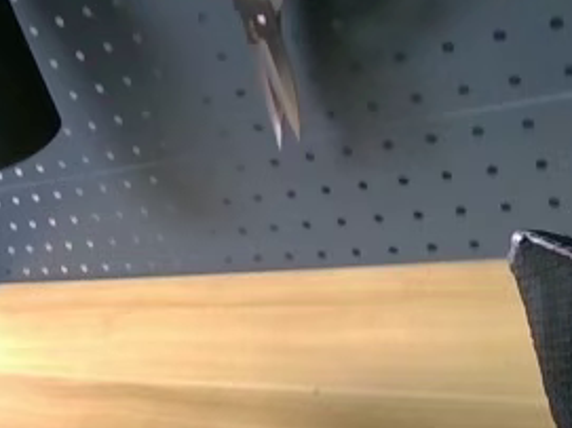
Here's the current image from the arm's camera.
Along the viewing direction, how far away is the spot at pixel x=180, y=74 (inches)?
19.5 inches
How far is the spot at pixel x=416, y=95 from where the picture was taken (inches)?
17.7 inches
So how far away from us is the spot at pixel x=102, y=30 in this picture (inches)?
19.3 inches
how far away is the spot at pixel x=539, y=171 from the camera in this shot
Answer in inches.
18.1 inches
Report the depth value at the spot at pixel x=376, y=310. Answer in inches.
18.8 inches
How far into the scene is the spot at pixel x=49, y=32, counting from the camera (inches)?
19.9 inches
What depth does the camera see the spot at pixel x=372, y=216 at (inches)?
20.8 inches
